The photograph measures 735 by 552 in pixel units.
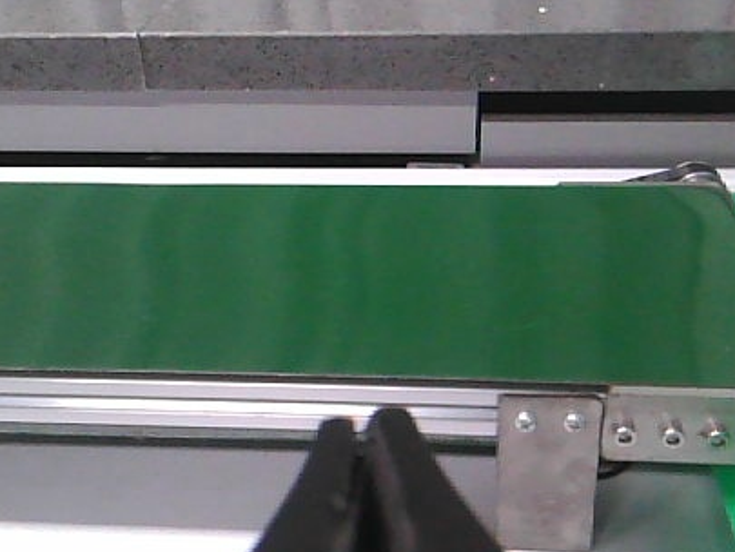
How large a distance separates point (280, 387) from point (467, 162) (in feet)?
1.151

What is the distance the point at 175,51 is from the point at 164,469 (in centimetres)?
30.5

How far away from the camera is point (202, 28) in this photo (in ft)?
1.913

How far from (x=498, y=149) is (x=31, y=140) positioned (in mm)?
332

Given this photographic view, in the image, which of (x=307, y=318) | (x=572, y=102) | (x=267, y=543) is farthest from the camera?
(x=572, y=102)

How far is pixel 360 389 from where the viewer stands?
0.992 ft

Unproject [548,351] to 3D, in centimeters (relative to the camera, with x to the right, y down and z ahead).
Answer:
(6.3, 2.6, 30.8)

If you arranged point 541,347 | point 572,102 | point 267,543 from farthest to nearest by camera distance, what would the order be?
point 572,102 > point 541,347 > point 267,543

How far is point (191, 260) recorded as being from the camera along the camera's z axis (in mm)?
375

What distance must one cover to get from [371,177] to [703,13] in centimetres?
23.9

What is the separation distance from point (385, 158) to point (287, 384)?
342 millimetres

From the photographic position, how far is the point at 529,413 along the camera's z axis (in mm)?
295

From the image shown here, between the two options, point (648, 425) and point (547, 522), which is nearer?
point (648, 425)

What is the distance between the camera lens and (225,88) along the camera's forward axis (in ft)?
1.922

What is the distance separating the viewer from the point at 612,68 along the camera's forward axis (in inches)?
21.78

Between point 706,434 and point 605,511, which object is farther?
point 605,511

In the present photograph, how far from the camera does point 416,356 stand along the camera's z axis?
31.1 centimetres

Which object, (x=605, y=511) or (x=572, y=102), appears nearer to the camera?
(x=605, y=511)

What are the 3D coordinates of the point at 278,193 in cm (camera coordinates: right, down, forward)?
(-4.3, -4.0, 42.3)

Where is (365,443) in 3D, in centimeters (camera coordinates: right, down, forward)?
(0.0, 2.0, 10.4)

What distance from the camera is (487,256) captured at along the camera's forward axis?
1.200 ft

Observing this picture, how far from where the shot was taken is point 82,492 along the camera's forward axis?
1.200ft

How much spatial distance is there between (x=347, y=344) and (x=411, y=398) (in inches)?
1.29
